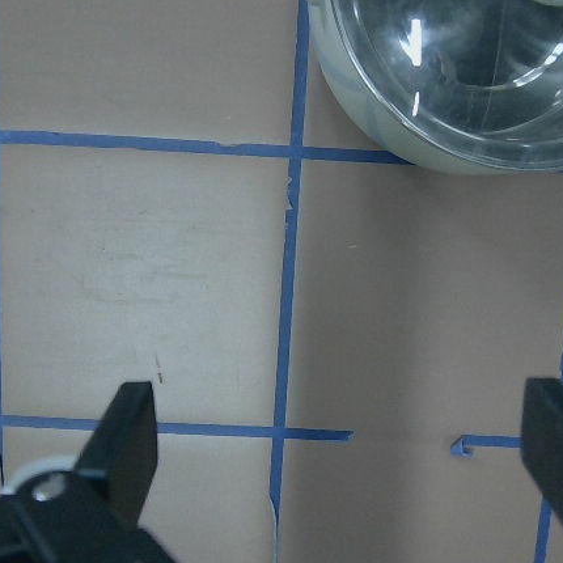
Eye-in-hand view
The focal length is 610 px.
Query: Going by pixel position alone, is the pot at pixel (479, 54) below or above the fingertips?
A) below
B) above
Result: B
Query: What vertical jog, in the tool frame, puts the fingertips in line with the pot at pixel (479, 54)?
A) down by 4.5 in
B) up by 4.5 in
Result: B
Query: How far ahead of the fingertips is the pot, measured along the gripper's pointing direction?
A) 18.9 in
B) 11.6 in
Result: B
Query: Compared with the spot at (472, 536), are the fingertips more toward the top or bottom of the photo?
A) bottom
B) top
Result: B
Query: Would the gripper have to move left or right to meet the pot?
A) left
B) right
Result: B
